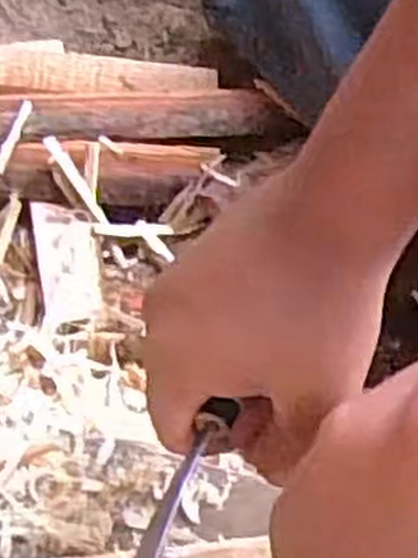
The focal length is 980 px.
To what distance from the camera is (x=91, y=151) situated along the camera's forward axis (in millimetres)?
640

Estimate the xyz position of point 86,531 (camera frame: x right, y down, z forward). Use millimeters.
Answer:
(-51, 106, 421)

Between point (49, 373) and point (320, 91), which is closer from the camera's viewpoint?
point (49, 373)

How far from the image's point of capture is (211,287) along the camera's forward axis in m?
0.360

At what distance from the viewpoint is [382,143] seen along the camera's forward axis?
1.066 ft

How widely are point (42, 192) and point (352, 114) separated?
350 millimetres

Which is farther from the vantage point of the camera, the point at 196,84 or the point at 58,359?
the point at 196,84

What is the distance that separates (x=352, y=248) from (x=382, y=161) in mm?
32

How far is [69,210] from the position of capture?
2.067 ft

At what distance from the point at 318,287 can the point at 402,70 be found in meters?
0.079

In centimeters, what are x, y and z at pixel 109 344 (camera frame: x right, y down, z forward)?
(-5.8, 3.8, 57.8)

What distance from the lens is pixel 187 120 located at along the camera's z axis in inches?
25.87

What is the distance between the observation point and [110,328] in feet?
1.919

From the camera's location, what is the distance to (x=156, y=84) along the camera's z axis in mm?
679

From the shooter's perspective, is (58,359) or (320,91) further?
(320,91)

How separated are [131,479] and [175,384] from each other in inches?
3.67

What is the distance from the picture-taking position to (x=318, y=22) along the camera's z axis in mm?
609

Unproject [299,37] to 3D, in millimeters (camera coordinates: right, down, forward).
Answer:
(59, -158, 630)

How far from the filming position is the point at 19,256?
0.632m

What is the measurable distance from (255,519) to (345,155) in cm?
17.9

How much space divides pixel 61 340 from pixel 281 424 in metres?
0.254
